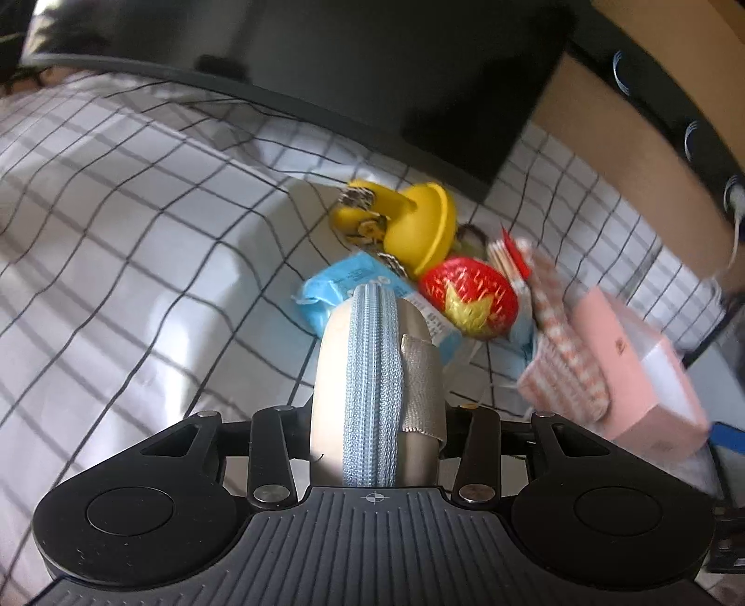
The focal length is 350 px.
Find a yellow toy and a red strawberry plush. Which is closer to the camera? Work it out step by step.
Yellow toy: at (409, 224), depth ≈ 28.0 cm
Red strawberry plush: at (470, 298), depth ≈ 24.0 cm
Depths: 24.0 < 28.0
Answer: red strawberry plush
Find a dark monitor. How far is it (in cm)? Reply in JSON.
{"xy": [373, 83], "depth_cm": 26.0}
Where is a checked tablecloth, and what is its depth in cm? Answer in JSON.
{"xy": [116, 233], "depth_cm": 17.2}
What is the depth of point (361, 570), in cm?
4.3
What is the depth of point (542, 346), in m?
0.257
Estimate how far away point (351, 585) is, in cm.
4.0
